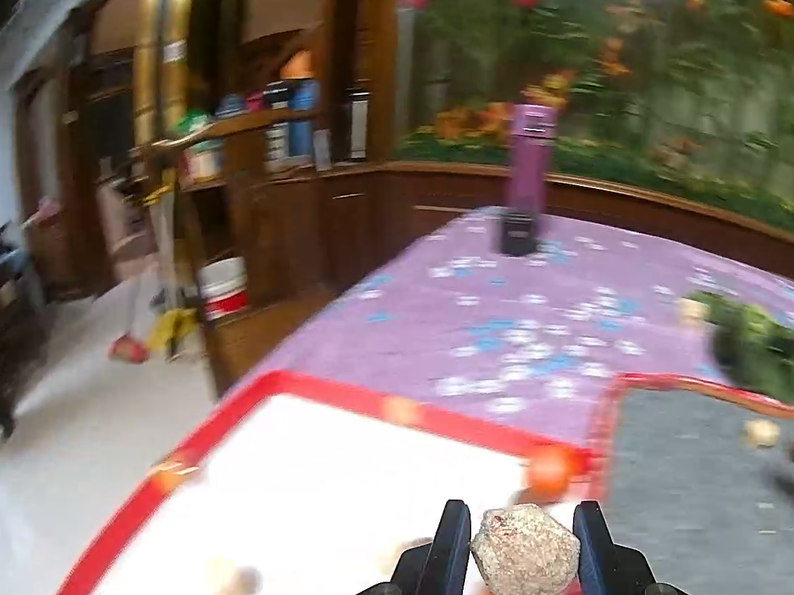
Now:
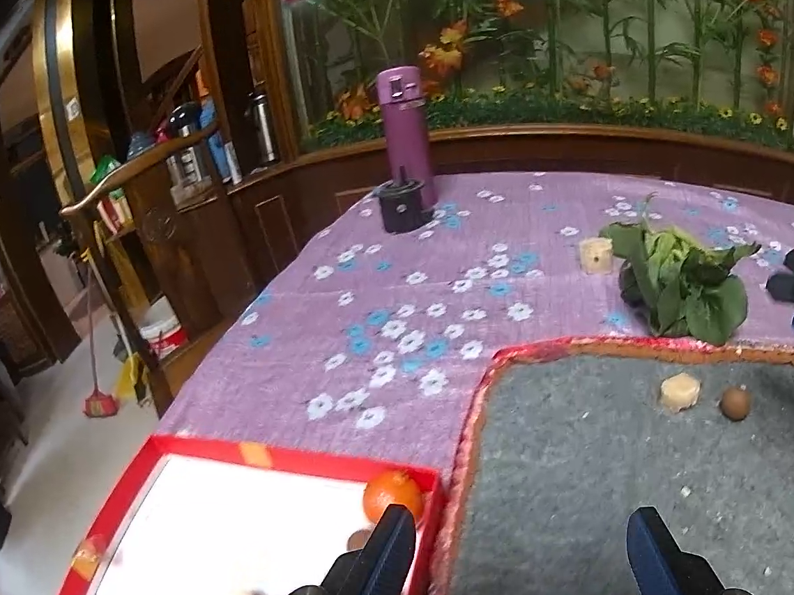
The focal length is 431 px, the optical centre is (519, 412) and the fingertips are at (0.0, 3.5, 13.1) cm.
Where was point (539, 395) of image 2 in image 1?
[656, 414]
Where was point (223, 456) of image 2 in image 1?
[356, 405]
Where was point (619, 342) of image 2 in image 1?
[716, 387]
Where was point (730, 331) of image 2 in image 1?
out of view
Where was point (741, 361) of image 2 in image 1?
out of view
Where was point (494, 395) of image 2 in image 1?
[621, 407]
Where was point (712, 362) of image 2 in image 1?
[782, 417]
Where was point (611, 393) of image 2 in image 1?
[710, 424]
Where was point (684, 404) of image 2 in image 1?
[763, 443]
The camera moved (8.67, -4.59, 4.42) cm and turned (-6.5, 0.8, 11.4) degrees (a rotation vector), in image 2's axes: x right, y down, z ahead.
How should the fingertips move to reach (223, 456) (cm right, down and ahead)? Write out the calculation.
Same point in image 1: (356, 405)
Lens distortion: too large to triangulate
Depth by eye: about 25.8 cm
Right of the camera: about -21.5 cm
Down from the camera: about 3.2 cm
From the fingertips = (right, down, depth) - fingertips = (-21.5, 3.2, 25.8) - (0.0, 3.5, 13.1) = (-21.5, -0.3, 12.7) cm
Is that point where the fingertips would close? no
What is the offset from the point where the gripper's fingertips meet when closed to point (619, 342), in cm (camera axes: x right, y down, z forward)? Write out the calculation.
Same point in image 1: (716, 387)
Lens distortion: too large to triangulate
Depth by eye: about 32.4 cm
Right of the camera: about 7.7 cm
Down from the camera: about -5.5 cm
From the fingertips = (right, down, depth) - fingertips = (7.7, -5.5, 32.4) - (0.0, 3.5, 13.1) = (7.7, -9.0, 19.3) cm
Is that point where the fingertips would close? no
